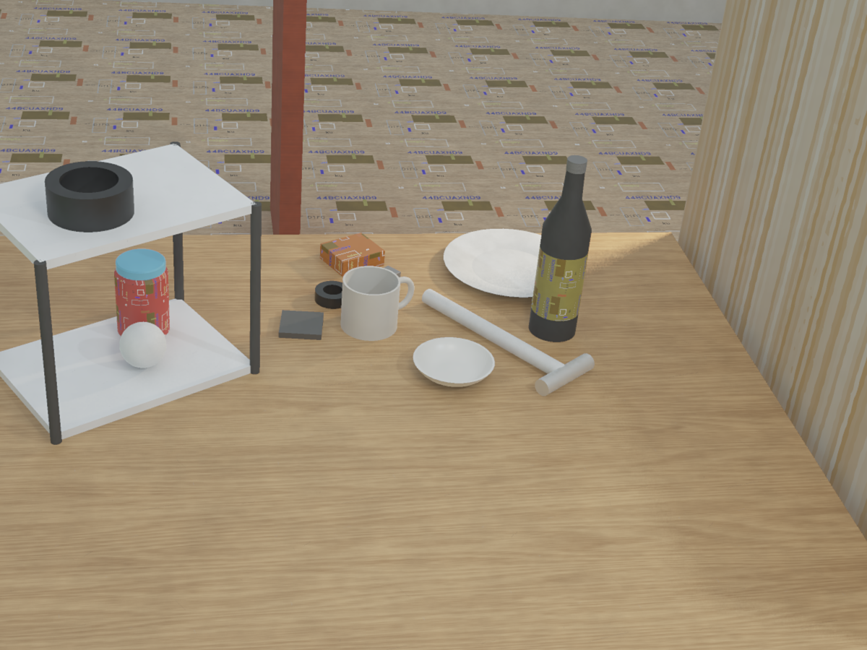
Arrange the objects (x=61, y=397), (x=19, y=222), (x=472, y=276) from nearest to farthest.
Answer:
(x=19, y=222) → (x=61, y=397) → (x=472, y=276)

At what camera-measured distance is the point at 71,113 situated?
434.1cm

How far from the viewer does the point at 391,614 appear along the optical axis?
5.155ft

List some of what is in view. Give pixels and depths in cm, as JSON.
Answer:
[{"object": "ball", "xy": [142, 344], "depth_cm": 189.4}, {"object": "mug", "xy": [372, 302], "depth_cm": 203.1}]

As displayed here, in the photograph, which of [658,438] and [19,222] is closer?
[19,222]

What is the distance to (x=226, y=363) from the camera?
196.2cm

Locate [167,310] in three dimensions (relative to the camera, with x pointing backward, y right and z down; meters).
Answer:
(-1.991, -0.398, -0.021)

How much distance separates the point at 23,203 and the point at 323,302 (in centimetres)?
53.3

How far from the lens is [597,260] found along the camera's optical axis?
92.35 inches

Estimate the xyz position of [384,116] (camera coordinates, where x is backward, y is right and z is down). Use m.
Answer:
(-4.521, -0.166, -0.709)

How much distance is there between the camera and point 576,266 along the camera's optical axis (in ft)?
6.69

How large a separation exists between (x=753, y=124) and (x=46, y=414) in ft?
3.87

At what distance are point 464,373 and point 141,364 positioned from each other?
1.563 feet

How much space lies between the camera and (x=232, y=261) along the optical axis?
2.24 meters

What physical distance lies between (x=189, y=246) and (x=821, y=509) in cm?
112.2

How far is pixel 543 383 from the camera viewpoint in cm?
196.7

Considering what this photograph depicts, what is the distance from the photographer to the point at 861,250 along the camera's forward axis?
5.900 feet

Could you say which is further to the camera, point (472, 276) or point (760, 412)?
point (472, 276)
